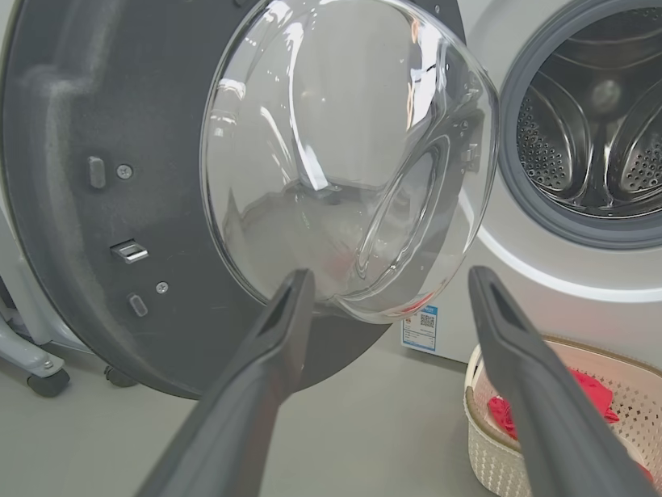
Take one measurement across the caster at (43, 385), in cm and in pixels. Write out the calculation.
True size ≈ 6.4 cm
Endpoints: (30, 388), (68, 380)
Size in pixels = √((68 - 30)² + (388 - 380)²) = 39 px
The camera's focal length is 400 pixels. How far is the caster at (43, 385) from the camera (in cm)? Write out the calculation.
Distance = focal length · true size / size in pixels = 400 · 6.4 / 39 = 65.6 cm
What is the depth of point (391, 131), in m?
0.28
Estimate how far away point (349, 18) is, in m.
0.26
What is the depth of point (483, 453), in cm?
47.5
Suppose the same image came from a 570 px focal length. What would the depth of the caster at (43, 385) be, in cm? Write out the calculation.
Distance = focal length · true size / size in pixels = 570 · 6.4 / 39 = 93.5 cm
